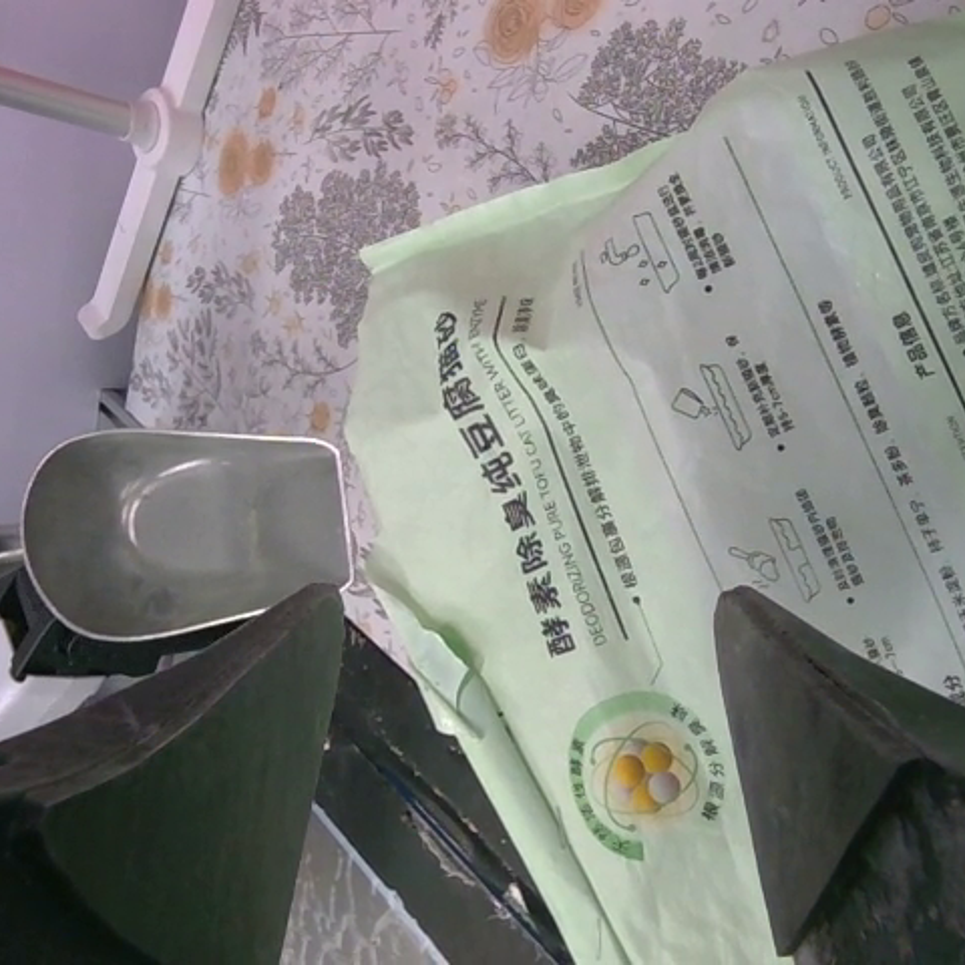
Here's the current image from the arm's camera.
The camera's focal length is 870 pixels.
To bring the tool in line with the scoop seen at (x=183, y=523), nudge it left.
The fingertips would draw even with the scoop seen at (x=183, y=523) after a forward move of 12.9 cm.
